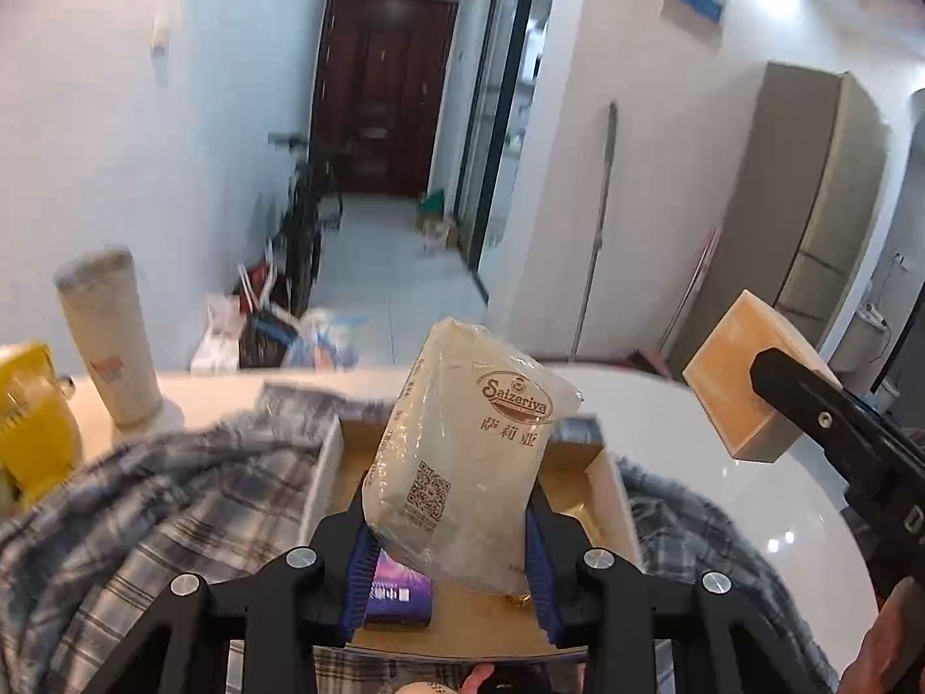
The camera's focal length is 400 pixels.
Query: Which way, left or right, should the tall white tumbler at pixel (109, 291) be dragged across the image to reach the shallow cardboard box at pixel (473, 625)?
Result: Right
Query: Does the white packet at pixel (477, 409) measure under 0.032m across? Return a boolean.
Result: False
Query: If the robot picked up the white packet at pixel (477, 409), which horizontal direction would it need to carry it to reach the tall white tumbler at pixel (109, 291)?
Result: Left
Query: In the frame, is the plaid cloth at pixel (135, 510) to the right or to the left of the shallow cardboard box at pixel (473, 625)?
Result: Left
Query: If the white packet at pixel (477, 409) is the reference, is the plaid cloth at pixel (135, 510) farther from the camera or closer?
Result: Farther
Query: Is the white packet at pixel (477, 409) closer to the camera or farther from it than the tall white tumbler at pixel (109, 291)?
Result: Closer
